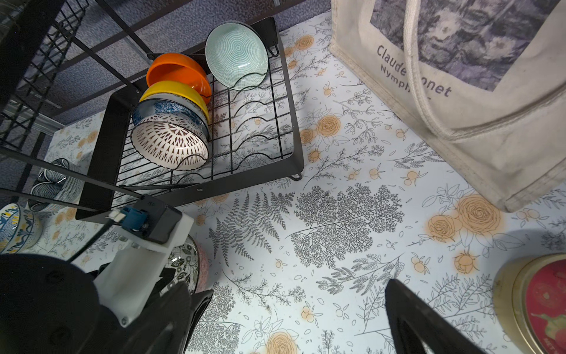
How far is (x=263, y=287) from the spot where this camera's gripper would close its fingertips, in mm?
207

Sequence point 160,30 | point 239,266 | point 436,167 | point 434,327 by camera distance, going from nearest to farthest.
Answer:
1. point 434,327
2. point 436,167
3. point 239,266
4. point 160,30

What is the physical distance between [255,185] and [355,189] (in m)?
0.162

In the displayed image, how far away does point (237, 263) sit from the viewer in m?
0.301

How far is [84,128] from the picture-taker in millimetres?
580

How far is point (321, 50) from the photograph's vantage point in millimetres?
396

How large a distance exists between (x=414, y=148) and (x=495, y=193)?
0.319ft

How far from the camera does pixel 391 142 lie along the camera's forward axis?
0.955ft

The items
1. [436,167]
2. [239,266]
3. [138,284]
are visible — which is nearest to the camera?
[138,284]

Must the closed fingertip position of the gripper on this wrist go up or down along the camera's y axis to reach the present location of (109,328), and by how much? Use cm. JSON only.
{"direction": "down", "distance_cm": 5.7}

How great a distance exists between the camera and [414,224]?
24.8cm

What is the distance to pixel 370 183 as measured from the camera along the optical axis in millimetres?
281

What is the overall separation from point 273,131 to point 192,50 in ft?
1.131

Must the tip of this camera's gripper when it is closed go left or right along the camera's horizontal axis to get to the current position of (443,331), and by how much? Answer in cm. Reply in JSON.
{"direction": "right", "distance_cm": 5.2}

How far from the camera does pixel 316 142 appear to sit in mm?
329

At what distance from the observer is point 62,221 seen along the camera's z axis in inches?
18.30

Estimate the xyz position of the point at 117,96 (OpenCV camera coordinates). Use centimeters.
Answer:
(-39.1, -17.8, 46.0)

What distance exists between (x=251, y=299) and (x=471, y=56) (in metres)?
0.380

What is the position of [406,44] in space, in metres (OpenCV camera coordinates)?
(0.132, -0.136, 0.215)

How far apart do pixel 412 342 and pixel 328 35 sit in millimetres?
467

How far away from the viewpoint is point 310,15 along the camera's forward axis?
467mm

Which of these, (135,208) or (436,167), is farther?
(436,167)

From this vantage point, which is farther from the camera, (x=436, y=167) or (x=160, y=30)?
(x=160, y=30)

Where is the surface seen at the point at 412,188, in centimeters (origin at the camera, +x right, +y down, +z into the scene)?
(16.8, 1.3, 26.2)

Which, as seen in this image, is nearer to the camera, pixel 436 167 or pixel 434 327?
pixel 434 327

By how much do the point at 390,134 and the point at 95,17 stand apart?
0.638m

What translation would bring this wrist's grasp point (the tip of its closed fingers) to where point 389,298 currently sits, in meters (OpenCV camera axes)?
(0.050, 0.004, 0.001)
